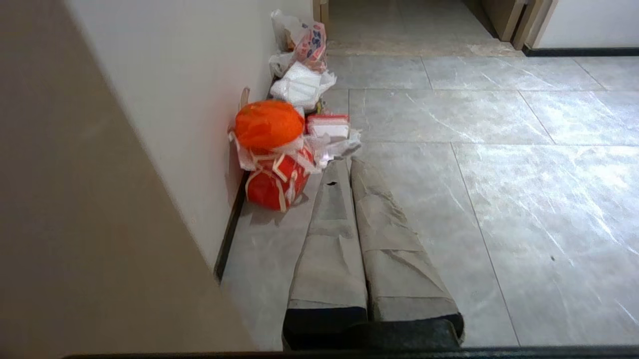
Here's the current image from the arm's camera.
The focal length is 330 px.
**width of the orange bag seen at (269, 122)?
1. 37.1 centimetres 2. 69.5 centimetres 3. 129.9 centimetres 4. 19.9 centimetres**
4

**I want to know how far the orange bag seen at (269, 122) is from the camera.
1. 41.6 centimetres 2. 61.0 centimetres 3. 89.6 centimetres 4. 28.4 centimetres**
3

